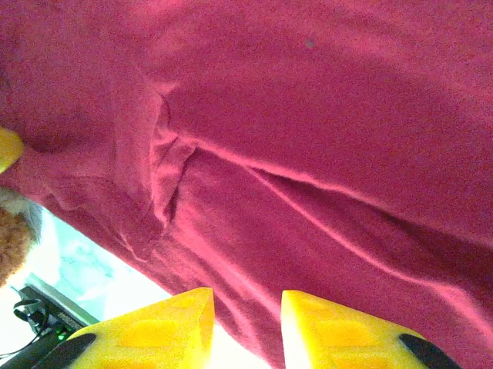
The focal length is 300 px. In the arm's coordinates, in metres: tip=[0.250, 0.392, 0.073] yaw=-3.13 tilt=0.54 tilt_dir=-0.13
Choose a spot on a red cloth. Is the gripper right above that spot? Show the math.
Red cloth: at (254, 150)
Going straight down, the gripper lands at: (309, 231)
Error right in the picture ≈ -0.026 m
Error up in the picture ≈ 0.034 m
Picture right, in the arm's axes = (cos(yaw), sin(yaw)) = (cos(-3.13), sin(-3.13)) = (-1.000, -0.012)
Picture up, in the arm's axes = (-sin(yaw), cos(yaw)) = (0.012, -1.000)
Move = error right × picture right + error up × picture up = -0.026 × (-1.000, -0.012) + 0.034 × (0.012, -1.000) = (0.026, -0.034) m
Goal = tip + move = (0.250, 0.392) + (0.026, -0.034) = (0.276, 0.358) m
Length of the move = √(0.026² + (-0.034)²) = 0.043 m
Lined up (within 0.02 m)? 0.043 ≥ 0.02, so no
